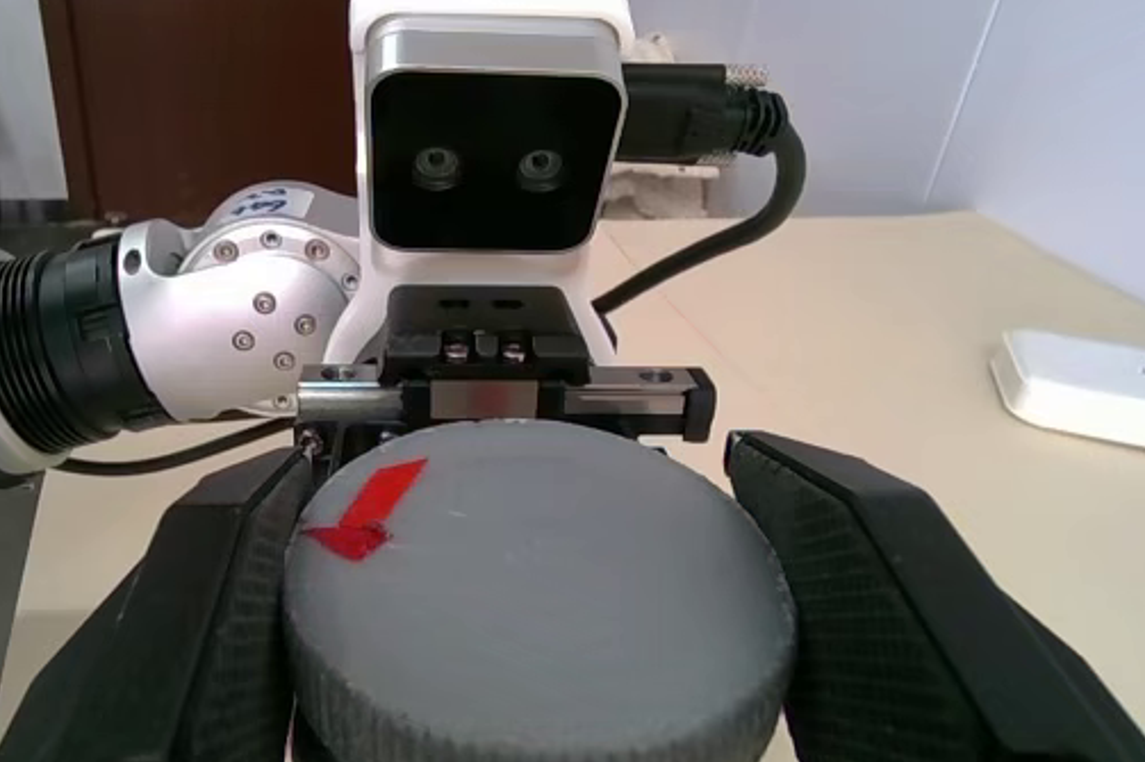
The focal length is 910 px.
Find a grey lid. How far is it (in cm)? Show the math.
Position in the image: (554, 663)
Edges: (287, 630), (793, 630)
Size in the image = 793 - 287 = 506 px
True size ~ 4.4 cm
Distance from the camera = focal length * true size / size in the image = 910 * 4.4 / 506 = 7.9 cm
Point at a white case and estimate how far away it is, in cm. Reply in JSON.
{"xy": [1116, 392], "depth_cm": 55.6}
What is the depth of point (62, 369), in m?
0.23
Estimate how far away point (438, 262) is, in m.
0.17
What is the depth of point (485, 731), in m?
0.07
